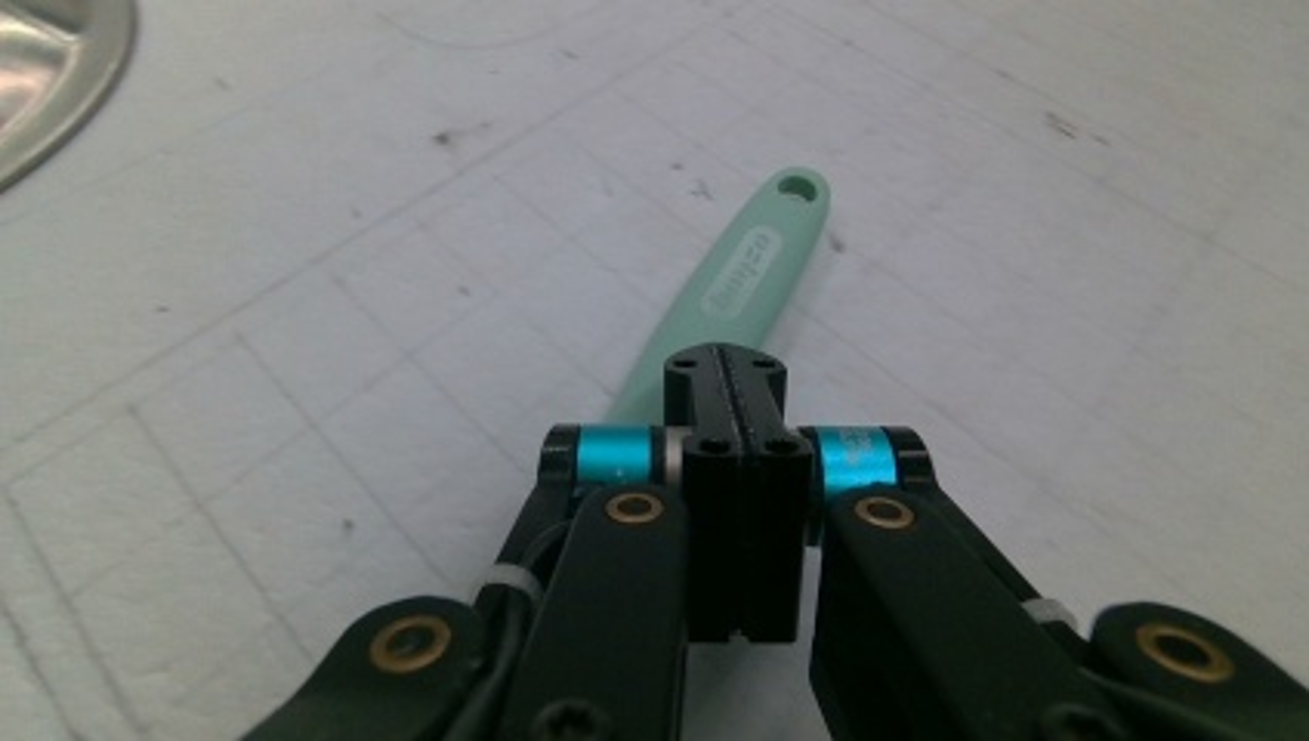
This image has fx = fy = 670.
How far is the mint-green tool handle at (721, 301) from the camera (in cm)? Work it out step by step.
Real span: about 1.8 cm
Edges: (690, 281), (767, 332)
Apparent span = sqrt((767 - 690)^2 + (332 - 281)^2) = 92 px
Depth = focal length * real span / apparent span = 670 * 1.8 / 92 = 13.1 cm
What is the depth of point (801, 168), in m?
0.142
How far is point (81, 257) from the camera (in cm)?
12.8
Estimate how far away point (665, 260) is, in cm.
13.5
